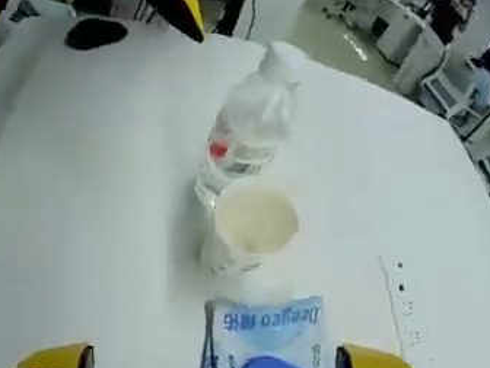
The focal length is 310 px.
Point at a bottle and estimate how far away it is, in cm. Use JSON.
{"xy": [253, 121], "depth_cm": 22.4}
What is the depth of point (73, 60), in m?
0.40
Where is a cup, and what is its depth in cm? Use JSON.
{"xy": [255, 221], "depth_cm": 22.9}
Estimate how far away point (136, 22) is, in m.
0.50
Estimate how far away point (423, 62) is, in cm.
239.1
